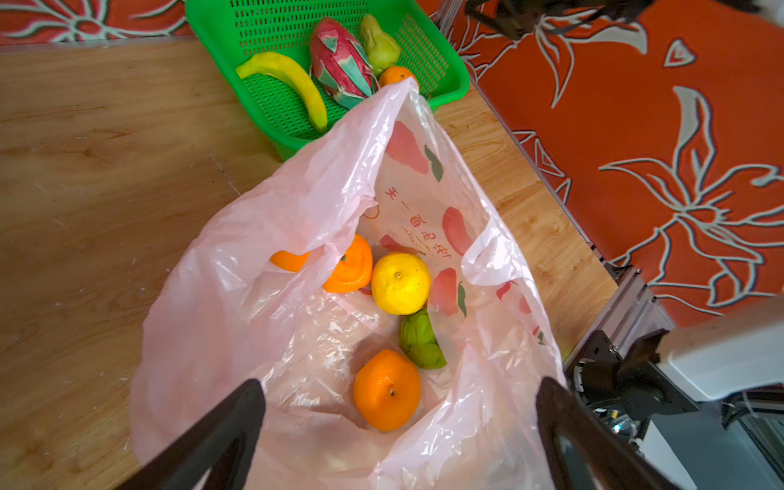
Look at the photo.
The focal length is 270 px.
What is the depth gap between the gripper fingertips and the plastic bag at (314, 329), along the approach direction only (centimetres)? 19.0 centimetres
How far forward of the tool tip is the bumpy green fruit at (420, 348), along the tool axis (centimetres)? 17.2 centimetres
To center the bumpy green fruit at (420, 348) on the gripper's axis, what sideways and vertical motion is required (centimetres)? 3.0 centimetres right; 16.7 centimetres down
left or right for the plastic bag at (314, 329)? Left
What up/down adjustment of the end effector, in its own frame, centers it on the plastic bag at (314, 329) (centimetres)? 15.7 centimetres down
